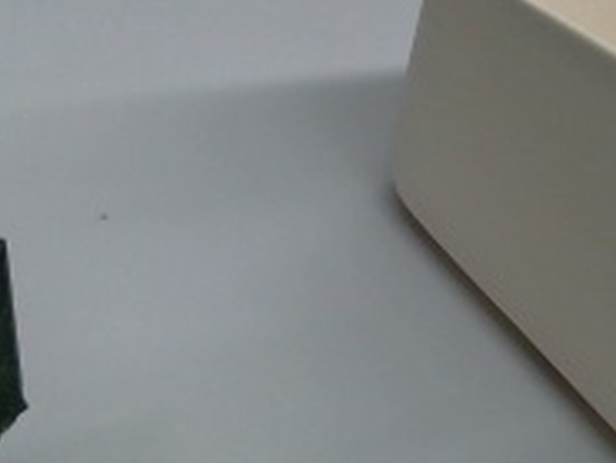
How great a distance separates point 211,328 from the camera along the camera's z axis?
193 millimetres

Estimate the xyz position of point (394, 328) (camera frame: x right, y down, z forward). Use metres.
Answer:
(0.024, 0.027, 0.204)

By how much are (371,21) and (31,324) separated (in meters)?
0.25

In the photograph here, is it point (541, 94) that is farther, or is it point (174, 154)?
point (174, 154)

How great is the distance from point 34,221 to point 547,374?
153 millimetres

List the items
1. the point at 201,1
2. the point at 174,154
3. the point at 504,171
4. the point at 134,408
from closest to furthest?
the point at 134,408 → the point at 504,171 → the point at 174,154 → the point at 201,1

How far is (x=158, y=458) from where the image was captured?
0.530 ft

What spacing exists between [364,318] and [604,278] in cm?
6.5

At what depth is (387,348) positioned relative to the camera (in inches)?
7.79

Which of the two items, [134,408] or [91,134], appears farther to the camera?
[91,134]

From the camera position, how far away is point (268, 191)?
9.56 inches

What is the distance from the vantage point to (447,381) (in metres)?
0.19

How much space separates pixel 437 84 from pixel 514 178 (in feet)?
0.12

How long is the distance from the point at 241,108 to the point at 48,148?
7.6 centimetres

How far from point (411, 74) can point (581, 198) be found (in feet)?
0.23

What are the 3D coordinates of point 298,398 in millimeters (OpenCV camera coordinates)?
(-3, 41, 180)

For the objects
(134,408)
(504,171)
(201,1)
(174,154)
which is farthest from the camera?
(201,1)

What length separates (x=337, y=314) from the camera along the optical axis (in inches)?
8.04

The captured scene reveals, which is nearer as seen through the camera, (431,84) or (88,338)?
(88,338)

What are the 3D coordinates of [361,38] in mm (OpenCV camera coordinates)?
(25, -93, 347)

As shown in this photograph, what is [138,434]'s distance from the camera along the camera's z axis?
0.542 feet

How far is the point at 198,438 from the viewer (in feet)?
0.55

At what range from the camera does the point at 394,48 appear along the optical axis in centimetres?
34.4
